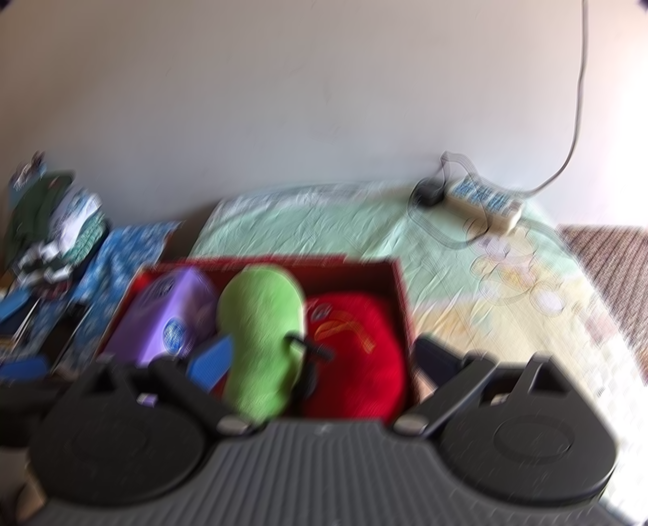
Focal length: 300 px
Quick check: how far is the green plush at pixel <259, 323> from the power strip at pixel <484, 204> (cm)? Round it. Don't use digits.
fifty-two centimetres
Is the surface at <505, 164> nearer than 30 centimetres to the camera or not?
no
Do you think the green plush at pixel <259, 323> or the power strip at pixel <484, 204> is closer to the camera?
the green plush
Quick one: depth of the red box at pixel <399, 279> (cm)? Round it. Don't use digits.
twenty-eight centimetres
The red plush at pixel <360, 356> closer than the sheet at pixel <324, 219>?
yes
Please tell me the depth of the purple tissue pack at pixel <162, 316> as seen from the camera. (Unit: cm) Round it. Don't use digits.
twenty-two centimetres
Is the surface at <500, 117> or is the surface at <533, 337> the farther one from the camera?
the surface at <500, 117>
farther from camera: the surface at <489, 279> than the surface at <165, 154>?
no
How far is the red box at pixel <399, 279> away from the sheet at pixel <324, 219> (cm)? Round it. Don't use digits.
thirty-four centimetres
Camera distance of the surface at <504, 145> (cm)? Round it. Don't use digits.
fifty-nine centimetres
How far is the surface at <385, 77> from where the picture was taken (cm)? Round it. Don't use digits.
fifty-one centimetres
